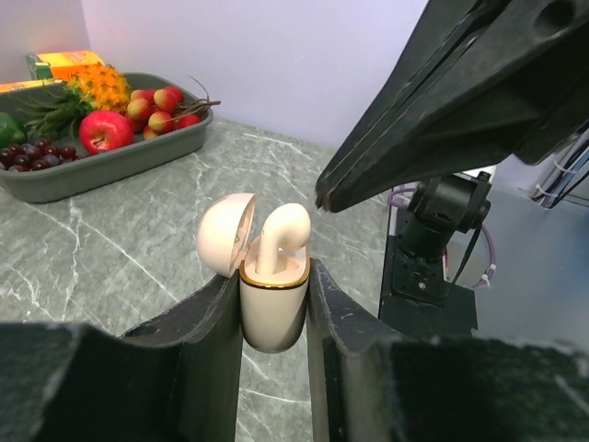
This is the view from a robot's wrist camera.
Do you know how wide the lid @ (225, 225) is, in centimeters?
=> 1.7 centimeters
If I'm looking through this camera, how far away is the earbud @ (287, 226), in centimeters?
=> 11.3 centimeters
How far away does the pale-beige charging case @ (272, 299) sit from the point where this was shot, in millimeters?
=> 107 millimeters
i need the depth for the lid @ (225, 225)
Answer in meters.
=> 0.110 meters
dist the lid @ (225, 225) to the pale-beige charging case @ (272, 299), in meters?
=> 0.026 meters
